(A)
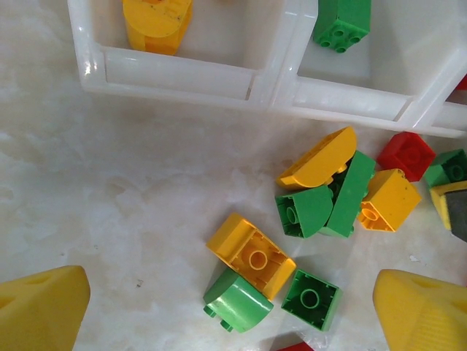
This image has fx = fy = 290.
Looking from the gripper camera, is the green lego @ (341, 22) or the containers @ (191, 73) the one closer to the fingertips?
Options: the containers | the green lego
the containers
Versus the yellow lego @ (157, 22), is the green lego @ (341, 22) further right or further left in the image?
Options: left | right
right
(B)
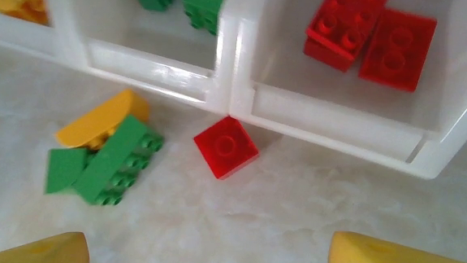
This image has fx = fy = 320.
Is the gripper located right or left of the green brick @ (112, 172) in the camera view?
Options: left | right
right
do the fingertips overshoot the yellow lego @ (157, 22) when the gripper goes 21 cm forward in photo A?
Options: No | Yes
Yes
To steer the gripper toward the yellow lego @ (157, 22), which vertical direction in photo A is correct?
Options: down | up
up
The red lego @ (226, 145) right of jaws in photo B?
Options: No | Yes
Yes
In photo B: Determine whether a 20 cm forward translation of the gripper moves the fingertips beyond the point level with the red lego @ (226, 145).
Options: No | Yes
Yes
